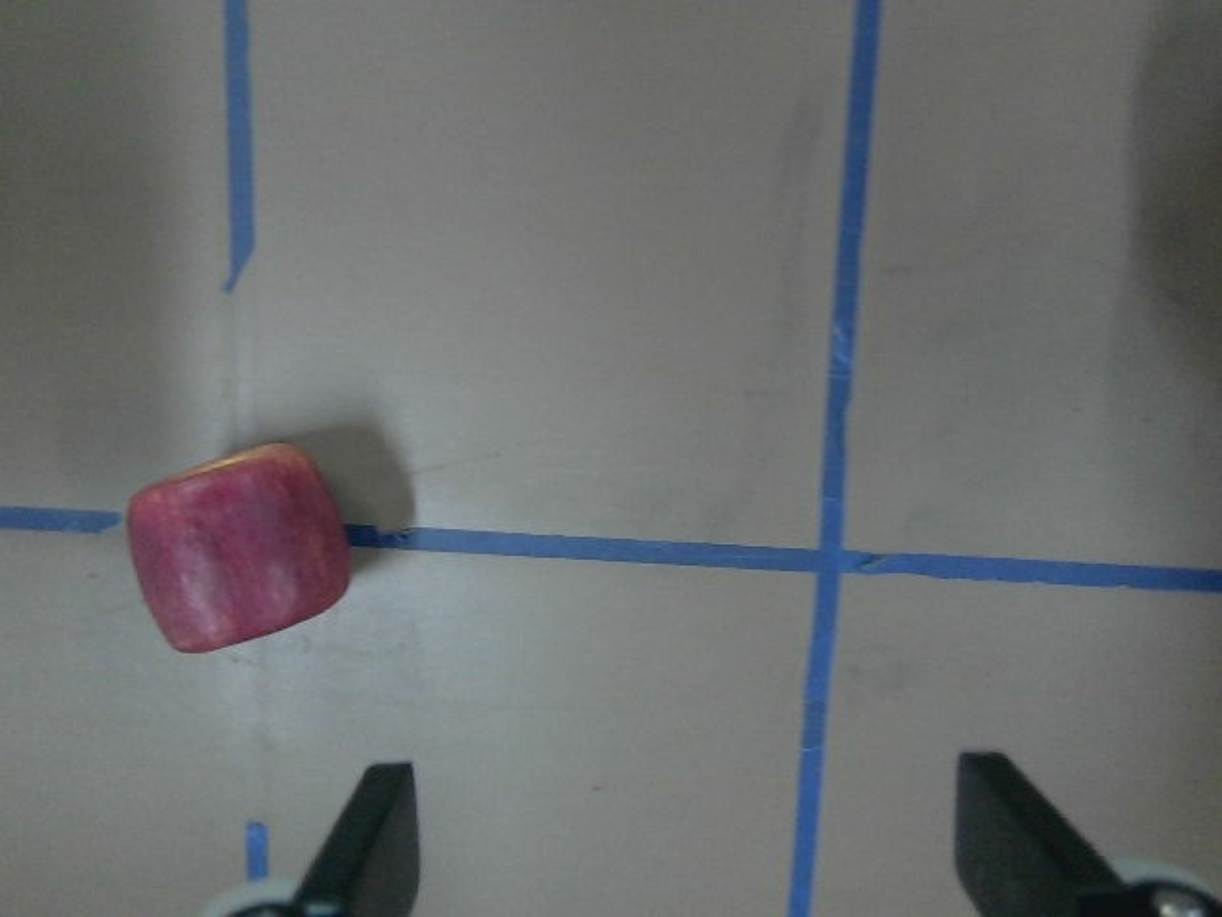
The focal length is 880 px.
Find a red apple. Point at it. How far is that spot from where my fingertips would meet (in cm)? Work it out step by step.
Where the fingertips would meet: pixel (681, 784), depth ≈ 16.0 cm
Red apple: pixel (239, 545), depth ≈ 31.5 cm
Forward = object depth − fingertip depth = 31.5 − 16.0 = 15.5 cm
Right of the fingertips ≈ -14.7 cm
Down from the fingertips ≈ -2.7 cm
Distance = √(forward² + right² + down²) = √(15.5² + (-14.7)² + (-2.7)²) = 21.5 cm
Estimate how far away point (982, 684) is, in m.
0.38
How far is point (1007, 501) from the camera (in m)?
0.36
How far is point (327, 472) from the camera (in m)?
0.37
